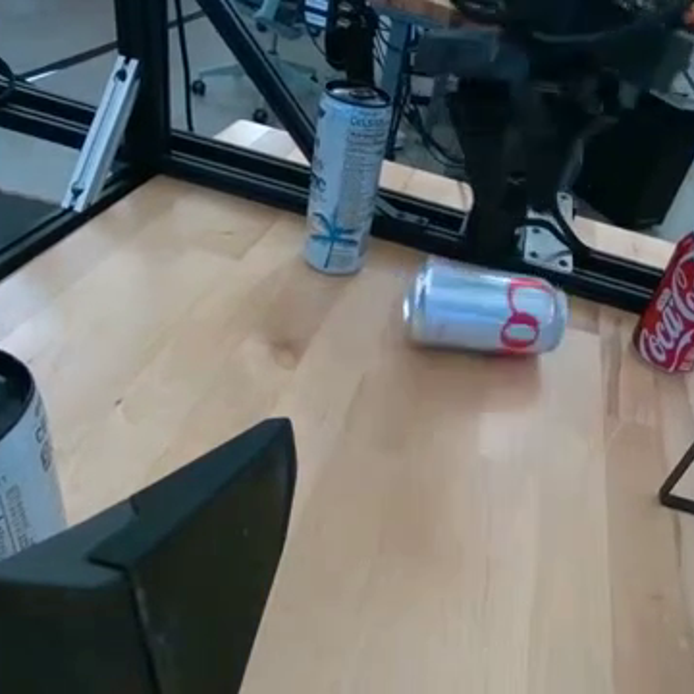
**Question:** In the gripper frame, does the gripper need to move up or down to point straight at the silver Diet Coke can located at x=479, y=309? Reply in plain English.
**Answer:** It's down.

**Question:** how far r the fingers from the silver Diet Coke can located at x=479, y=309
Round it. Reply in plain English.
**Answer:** Approximately 37 cm.

